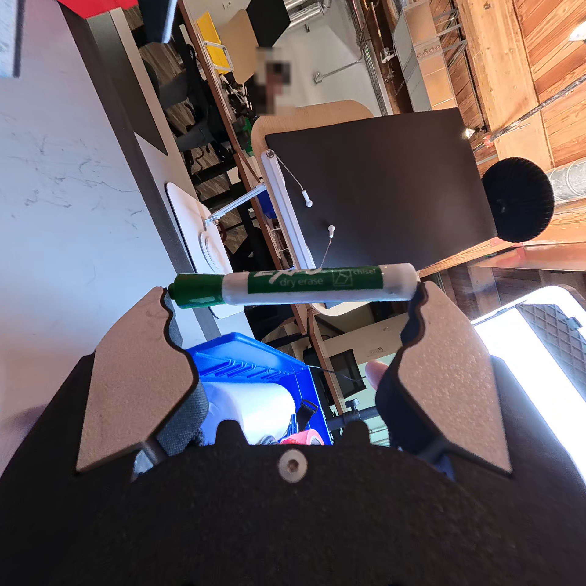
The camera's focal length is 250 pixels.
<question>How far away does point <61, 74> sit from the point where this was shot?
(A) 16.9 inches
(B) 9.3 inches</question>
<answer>(B) 9.3 inches</answer>
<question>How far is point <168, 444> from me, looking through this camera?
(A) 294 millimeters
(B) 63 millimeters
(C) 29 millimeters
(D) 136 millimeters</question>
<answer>(B) 63 millimeters</answer>
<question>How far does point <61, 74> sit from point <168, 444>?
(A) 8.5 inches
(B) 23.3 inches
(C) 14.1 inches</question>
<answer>(C) 14.1 inches</answer>
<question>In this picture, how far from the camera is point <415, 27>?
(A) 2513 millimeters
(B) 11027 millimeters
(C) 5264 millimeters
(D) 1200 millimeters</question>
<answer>(A) 2513 millimeters</answer>
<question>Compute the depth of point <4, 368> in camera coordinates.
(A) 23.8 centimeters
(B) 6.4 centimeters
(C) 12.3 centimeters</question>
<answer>(C) 12.3 centimeters</answer>
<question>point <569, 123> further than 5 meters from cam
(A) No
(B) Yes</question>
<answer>(A) No</answer>
